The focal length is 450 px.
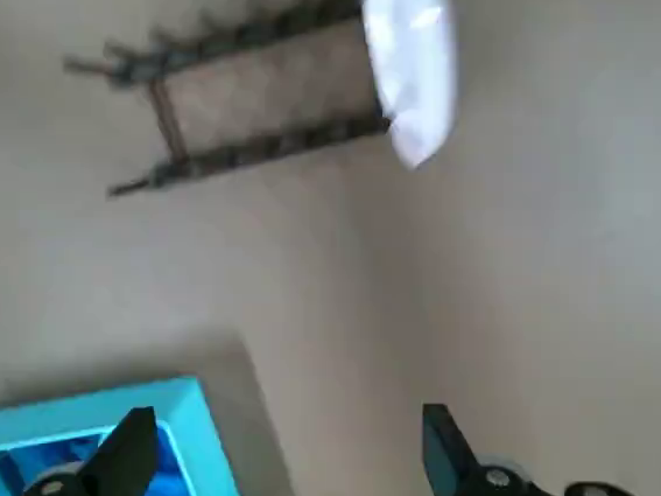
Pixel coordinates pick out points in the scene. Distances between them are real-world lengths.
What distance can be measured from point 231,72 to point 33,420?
1.425 ft

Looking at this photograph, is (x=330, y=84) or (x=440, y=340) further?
(x=440, y=340)

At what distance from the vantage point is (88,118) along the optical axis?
0.466m

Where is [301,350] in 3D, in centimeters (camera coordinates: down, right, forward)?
(11.8, -3.4, 51.8)

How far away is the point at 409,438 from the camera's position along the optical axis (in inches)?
21.16

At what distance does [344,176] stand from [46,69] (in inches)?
12.92

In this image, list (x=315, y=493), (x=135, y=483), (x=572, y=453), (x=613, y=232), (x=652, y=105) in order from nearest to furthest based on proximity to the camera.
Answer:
(x=135, y=483)
(x=652, y=105)
(x=613, y=232)
(x=572, y=453)
(x=315, y=493)

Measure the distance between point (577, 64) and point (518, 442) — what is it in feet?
1.349

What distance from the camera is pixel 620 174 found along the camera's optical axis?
1.458 ft

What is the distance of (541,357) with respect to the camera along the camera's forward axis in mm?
498

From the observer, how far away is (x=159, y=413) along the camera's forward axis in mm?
455

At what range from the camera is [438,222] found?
0.468 metres

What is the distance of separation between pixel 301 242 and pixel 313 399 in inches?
7.59

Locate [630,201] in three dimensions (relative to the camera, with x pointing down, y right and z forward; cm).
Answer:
(-4.6, 29.6, 45.0)

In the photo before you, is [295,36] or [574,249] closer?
[295,36]

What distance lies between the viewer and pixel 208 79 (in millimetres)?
447

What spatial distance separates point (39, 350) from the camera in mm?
545

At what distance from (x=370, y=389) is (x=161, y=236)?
294mm

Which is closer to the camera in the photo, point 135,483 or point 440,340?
point 135,483

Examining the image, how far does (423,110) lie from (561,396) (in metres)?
0.397

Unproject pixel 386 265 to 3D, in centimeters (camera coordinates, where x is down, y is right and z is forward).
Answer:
(1.9, 5.9, 48.4)

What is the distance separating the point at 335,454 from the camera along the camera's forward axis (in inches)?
21.72

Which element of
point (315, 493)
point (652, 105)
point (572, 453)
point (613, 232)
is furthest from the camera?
point (315, 493)
